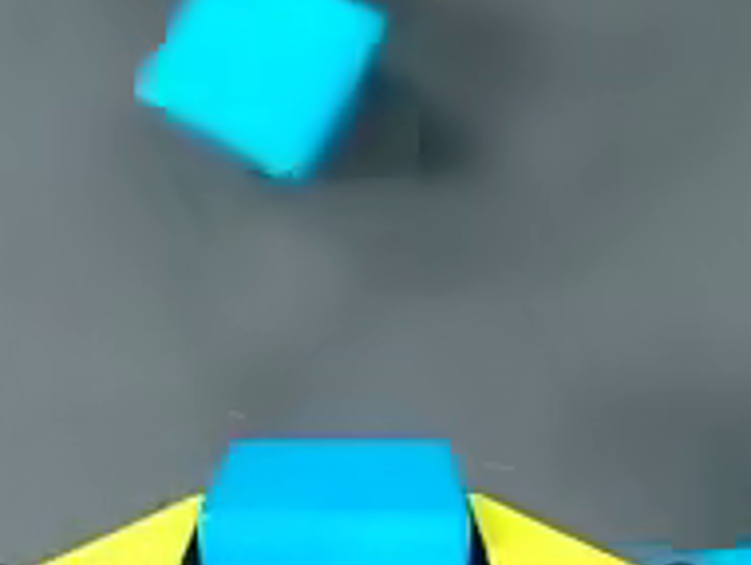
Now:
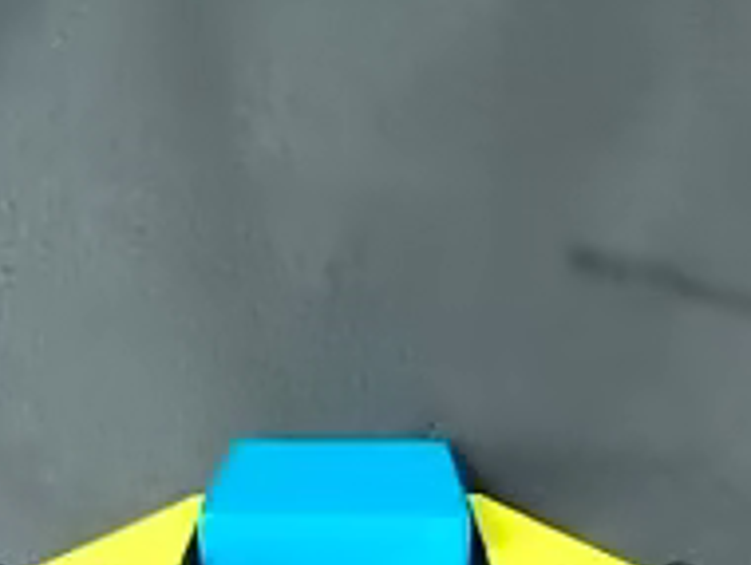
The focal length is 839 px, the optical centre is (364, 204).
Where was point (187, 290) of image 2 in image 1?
[671, 274]
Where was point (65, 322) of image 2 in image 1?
[576, 307]
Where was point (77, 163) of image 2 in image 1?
[585, 187]
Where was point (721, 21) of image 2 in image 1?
out of view
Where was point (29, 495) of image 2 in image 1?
[534, 453]
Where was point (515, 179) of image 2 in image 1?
out of view
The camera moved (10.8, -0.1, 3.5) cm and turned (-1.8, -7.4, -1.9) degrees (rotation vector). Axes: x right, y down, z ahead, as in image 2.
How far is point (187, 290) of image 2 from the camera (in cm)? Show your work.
In image 1: (671, 274)
Lens distortion: too large to triangulate
Estimated depth ≈ 11.9 cm
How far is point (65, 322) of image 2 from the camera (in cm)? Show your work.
In image 1: (576, 307)
Lens distortion: too large to triangulate
Estimated depth ≈ 12.2 cm
